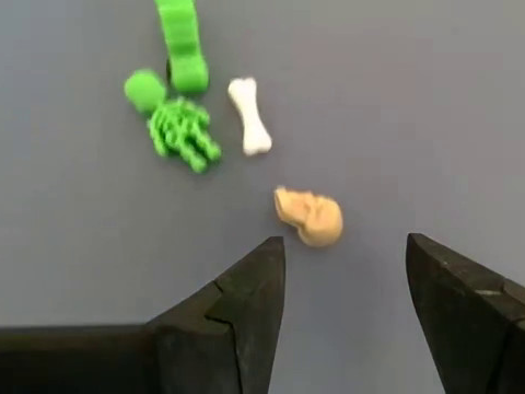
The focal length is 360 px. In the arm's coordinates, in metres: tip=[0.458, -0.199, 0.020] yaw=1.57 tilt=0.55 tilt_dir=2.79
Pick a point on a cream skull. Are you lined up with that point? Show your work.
Cream skull: at (310, 217)
Going straight down, the gripper lands at: (329, 257)
Offset right in the picture ≈ -0.009 m
Offset up in the picture ≈ 0.013 m
Picture right, in the arm's axes = (cos(yaw), sin(yaw)) = (cos(1.57), sin(1.57)) = (0.001, 1.000)
Picture up, in the arm's axes = (-sin(yaw), cos(yaw)) = (-1.000, 0.001)
Move = offset right · picture right + offset up · picture up = -0.009 · (0.001, 1.000) + 0.013 · (-1.000, 0.001) = (-0.013, -0.009) m
Goal = tip + move = (0.458, -0.199) + (-0.013, -0.009) = (0.445, -0.208) m
Distance to move = √((-0.013)² + (-0.009)²) = 0.016 m
Lined up (within 0.02 m)? 0.016 < 0.02, so yes
